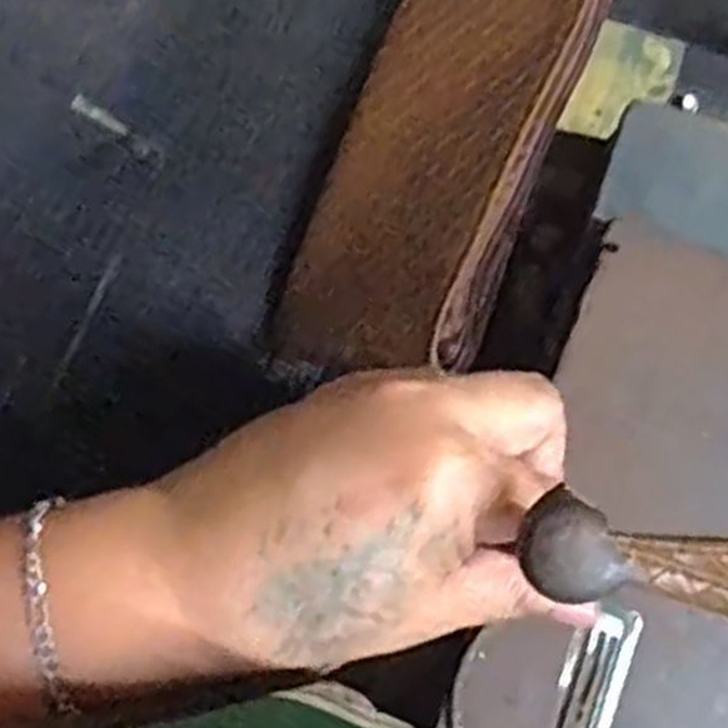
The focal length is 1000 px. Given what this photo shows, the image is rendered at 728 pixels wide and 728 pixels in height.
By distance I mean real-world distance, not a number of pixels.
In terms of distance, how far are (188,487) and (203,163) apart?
23.2 centimetres

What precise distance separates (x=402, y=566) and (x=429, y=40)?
26.0cm

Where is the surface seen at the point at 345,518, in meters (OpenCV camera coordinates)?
(-0.004, 0.034, 0.224)

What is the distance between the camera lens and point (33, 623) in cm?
22.3

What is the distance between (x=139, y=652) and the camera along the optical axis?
8.86 inches

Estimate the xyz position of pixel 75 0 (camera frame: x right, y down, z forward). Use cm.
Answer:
(-13.2, -16.7, 46.1)

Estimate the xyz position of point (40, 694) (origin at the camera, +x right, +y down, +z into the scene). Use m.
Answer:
(-0.069, 0.071, 0.220)

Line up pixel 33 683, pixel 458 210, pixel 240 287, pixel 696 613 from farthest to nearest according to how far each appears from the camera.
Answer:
pixel 240 287 → pixel 458 210 → pixel 696 613 → pixel 33 683

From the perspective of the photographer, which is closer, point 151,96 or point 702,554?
point 702,554

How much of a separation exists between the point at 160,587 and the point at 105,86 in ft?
0.955

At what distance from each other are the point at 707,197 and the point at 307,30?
21.2 centimetres

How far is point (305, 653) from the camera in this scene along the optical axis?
0.758 feet

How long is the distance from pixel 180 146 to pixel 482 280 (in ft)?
0.550

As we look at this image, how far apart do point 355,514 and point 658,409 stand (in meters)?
0.117

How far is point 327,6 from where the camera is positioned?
1.497ft

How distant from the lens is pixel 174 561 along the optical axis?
22.9 cm

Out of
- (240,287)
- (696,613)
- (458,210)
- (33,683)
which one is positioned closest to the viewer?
(33,683)

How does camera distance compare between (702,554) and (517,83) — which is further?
(517,83)

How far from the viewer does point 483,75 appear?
1.277 feet

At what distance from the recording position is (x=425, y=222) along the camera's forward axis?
0.370 m

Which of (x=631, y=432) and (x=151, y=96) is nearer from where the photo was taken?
(x=631, y=432)

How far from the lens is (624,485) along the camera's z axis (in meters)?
0.288

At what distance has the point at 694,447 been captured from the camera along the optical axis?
293mm
